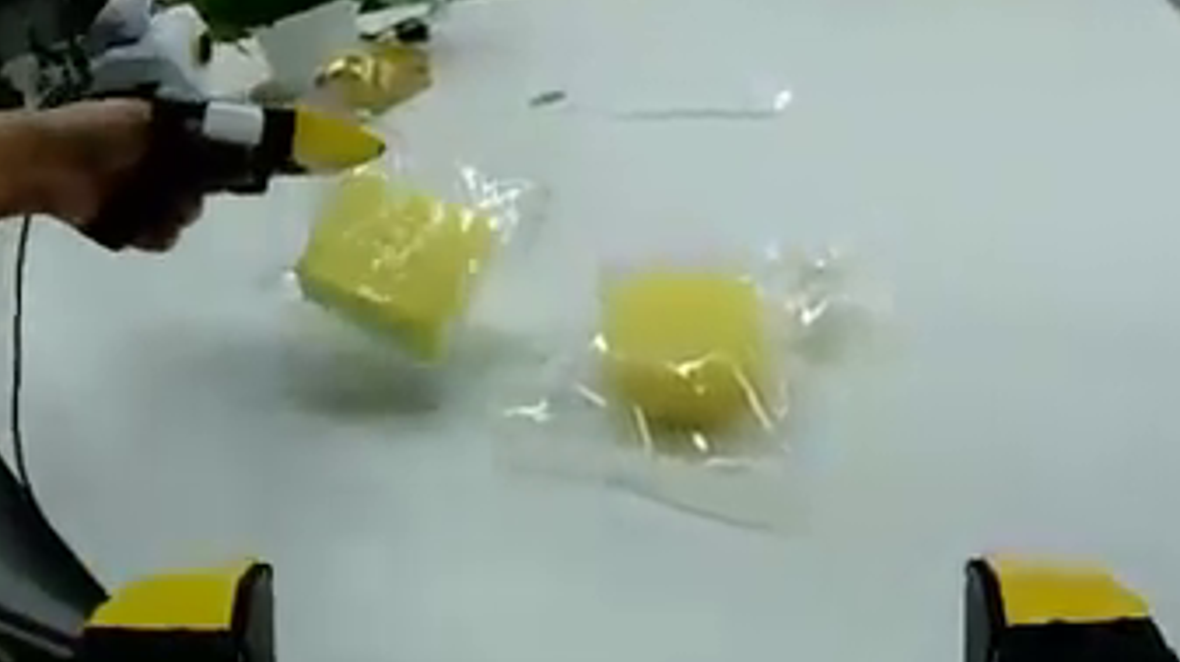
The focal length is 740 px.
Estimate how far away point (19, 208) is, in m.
0.308
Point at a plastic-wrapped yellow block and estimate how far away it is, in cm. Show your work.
Location: (393, 257)
Endpoints: (364, 326), (422, 194)
Apparent size = √((422 - 364)² + (326 - 194)²) = 144 px
Physical size ≈ 7.7 cm
Distance from the camera = focal length · physical size / apparent size = 740 · 7.7 / 144 = 39.6 cm
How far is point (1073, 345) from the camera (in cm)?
30.9
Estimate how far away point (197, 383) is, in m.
0.423
